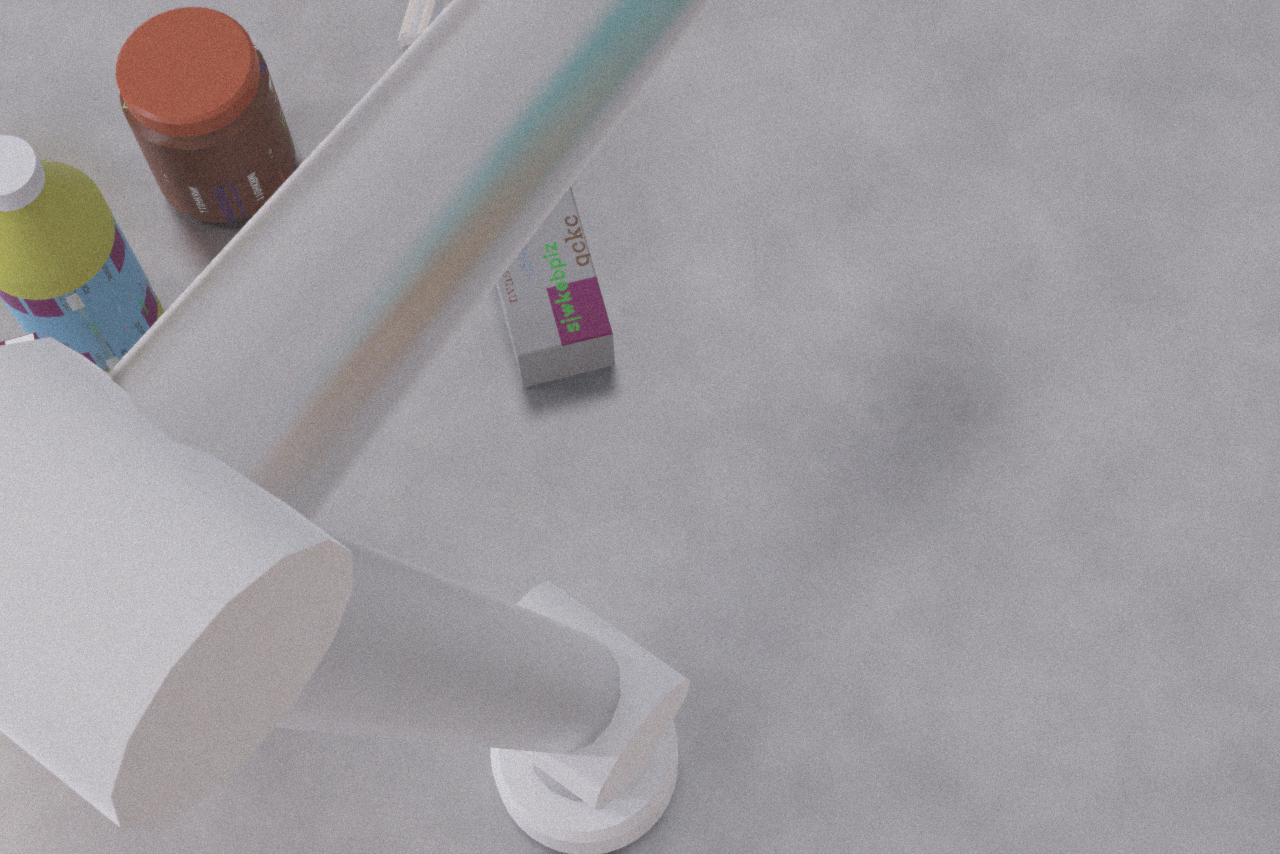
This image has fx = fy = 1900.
> How far back is the spot at pixel (698,668) relative to the spot at pixel (54,696), as seen by the camera?
About 56.0 centimetres further away.
> How much distance separates the camera from the jar located at (205,113)?
89.0 centimetres from the camera.
> Could you estimate how far the spot at pixel (267,157) is from the camera?
Its depth is about 94.3 centimetres.
> Depth check: which is nearer the camera, the spot at pixel (860,154) or the bottle located at (68,259)?
The bottle located at (68,259) is nearer.
> Where along the depth axis is the spot at pixel (226,48), counting from the camera?
The camera is 90.5 centimetres from the spot at pixel (226,48).
> The spot at pixel (34,736) and the spot at pixel (1078,222): which one is nearer to the camera?
The spot at pixel (34,736) sits closer.
